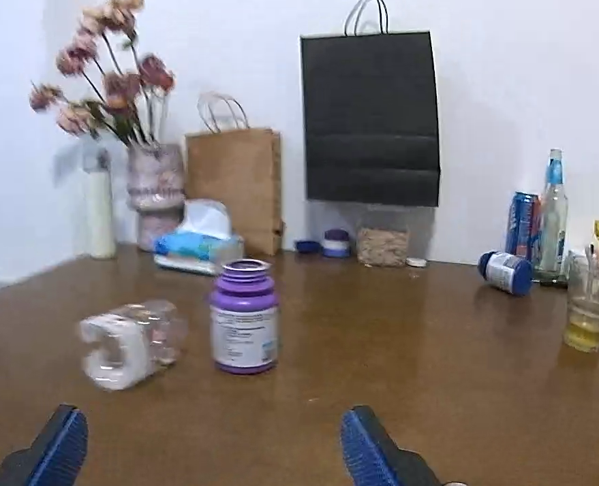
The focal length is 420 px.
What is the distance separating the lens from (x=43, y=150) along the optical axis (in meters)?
1.014

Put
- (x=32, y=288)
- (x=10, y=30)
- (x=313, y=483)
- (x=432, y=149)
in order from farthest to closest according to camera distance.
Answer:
(x=10, y=30) → (x=432, y=149) → (x=32, y=288) → (x=313, y=483)

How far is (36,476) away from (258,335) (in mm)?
309

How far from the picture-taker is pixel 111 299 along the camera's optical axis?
1.879 ft

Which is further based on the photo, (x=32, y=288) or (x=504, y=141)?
(x=504, y=141)

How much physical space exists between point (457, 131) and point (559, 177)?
240 millimetres

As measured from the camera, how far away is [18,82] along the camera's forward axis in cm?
98.5

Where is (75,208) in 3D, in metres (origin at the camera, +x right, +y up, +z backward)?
(-0.606, 0.109, -1.033)

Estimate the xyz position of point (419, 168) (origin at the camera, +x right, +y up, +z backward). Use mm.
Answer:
(216, 134, -719)

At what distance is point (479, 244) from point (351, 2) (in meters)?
0.580

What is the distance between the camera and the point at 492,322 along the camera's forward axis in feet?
1.751

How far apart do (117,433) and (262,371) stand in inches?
6.02

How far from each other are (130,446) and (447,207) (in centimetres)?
77.8

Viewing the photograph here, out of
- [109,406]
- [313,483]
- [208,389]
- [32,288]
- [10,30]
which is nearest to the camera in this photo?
[313,483]

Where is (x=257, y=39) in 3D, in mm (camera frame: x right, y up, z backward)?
(-73, 458, -856)

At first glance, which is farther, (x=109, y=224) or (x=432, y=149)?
(x=109, y=224)

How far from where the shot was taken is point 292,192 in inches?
36.21

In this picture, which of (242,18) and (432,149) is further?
(242,18)

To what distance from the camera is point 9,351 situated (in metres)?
0.379

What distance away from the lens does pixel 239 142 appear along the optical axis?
0.862 metres

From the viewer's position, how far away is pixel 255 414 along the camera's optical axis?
1.028ft

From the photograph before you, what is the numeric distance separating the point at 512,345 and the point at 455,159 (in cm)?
48.0

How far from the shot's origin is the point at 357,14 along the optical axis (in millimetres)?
805
